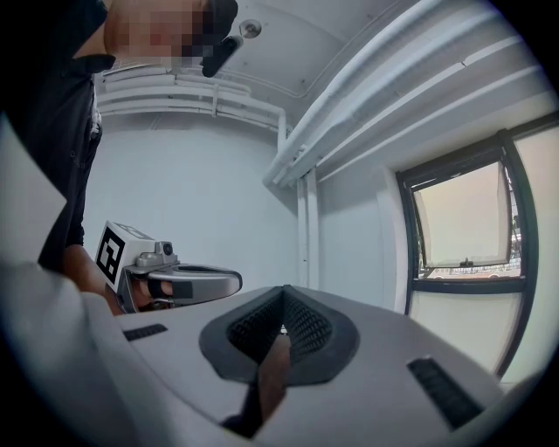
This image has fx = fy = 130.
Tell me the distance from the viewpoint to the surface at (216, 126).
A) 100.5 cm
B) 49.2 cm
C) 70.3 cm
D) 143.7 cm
D) 143.7 cm

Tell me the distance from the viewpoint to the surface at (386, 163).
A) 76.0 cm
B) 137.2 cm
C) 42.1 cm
A) 76.0 cm

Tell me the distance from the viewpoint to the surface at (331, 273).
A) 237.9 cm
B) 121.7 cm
B) 121.7 cm

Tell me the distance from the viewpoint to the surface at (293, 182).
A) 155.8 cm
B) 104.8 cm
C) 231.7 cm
A) 155.8 cm

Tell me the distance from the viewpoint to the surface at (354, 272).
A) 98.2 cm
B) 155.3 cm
A) 98.2 cm

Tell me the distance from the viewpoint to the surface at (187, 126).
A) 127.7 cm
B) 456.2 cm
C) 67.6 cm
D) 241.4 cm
A) 127.7 cm

